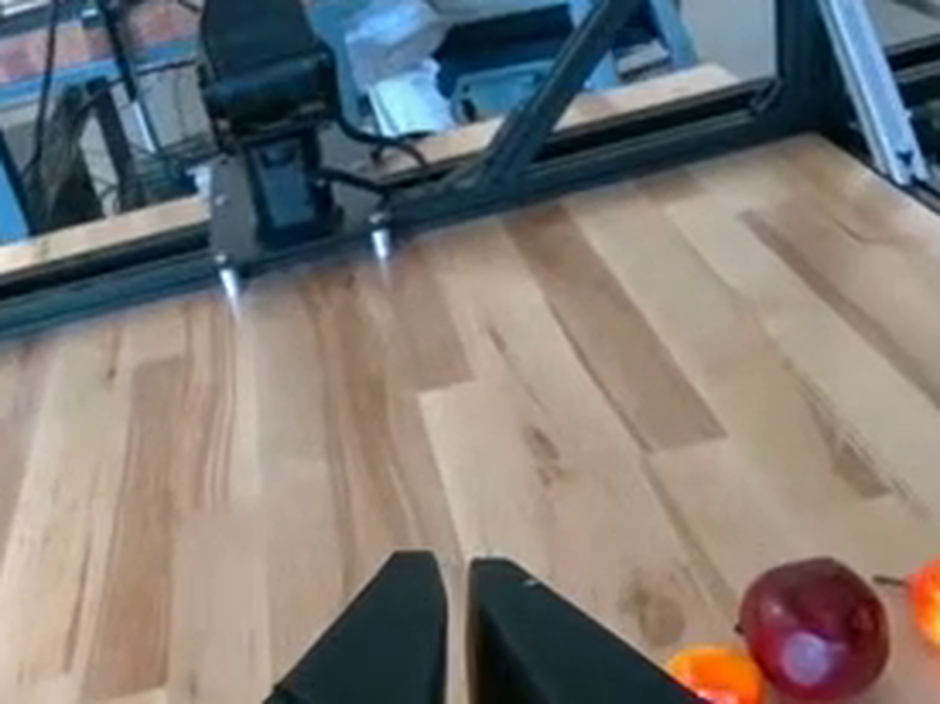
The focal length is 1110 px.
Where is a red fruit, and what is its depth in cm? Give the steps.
Position in the image: (808, 616)
Edge pixels: (797, 562), (831, 698)
Apparent size = √((831 − 797)² + (698 − 562)²) = 140 px
Real size ≈ 4.5 cm
Distance from the camera = focal length × real size ÷ apparent size = 1110 × 4.5 ÷ 140 = 35.7 cm
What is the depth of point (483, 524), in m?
0.497
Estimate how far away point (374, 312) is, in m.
0.691
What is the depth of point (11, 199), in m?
1.810
